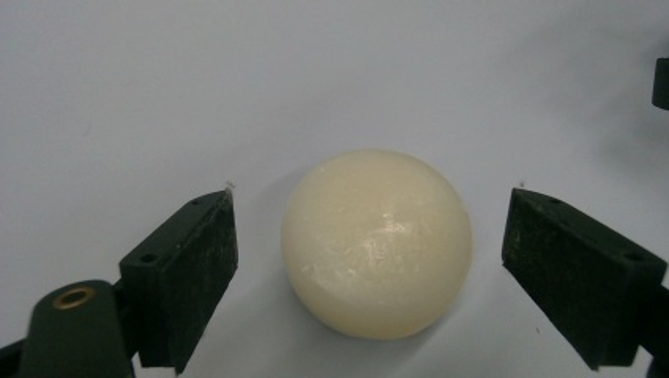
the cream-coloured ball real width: 6.4cm.
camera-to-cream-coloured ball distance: 10.9cm.
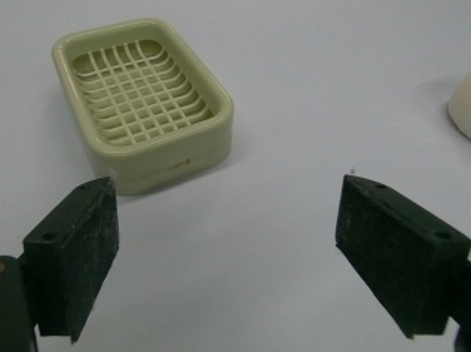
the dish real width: 8.4cm.
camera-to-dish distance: 20.3cm.
